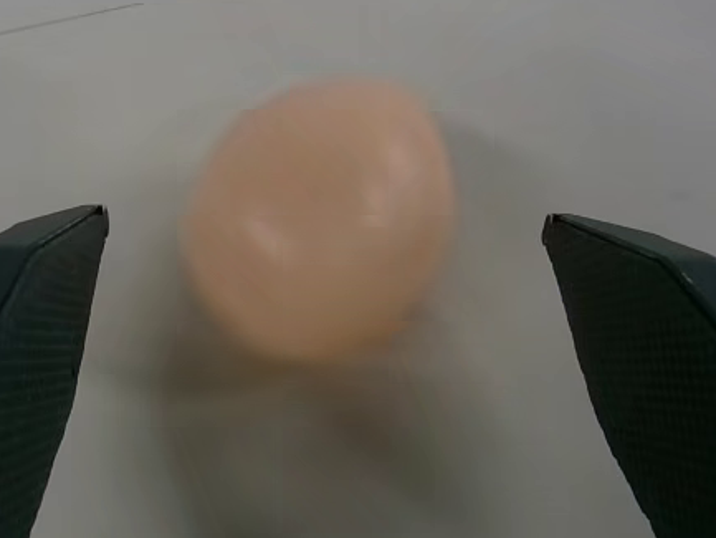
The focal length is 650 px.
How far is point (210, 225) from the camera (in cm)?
10.7
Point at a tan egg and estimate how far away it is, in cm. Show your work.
Pixel: (318, 222)
Endpoints: (209, 159), (435, 273)
Size in pixels = sqrt((435 - 209)^2 + (273 - 159)^2) = 253 px
Real size: about 4.3 cm
Depth = focal length * real size / size in pixels = 650 * 4.3 / 253 = 11.0 cm
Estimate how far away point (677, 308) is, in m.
0.069
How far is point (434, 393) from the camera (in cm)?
11.0
